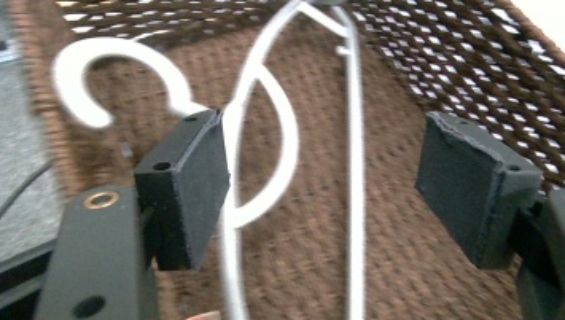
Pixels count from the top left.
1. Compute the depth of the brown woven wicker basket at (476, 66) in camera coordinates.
24.4 centimeters
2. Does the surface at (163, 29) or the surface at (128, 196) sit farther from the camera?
the surface at (163, 29)
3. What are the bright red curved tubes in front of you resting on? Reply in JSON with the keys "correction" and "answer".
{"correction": "The curved tubes are white, not bright red.", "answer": "a brown woven surface"}
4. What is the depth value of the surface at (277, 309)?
21.5 centimeters
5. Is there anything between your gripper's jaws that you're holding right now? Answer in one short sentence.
No, the jaws are open and I'm not gripping anything.
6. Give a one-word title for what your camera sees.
Basketry
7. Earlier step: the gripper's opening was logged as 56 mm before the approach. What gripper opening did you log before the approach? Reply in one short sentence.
I logged a gripper opening of 56 mm.
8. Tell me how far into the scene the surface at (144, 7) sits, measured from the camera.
28.6 centimeters
